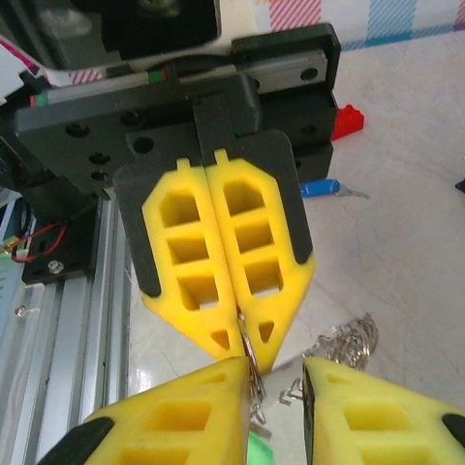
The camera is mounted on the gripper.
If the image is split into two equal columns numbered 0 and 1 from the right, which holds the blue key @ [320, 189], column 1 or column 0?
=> Column 0
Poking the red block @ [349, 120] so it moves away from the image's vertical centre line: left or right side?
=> Left
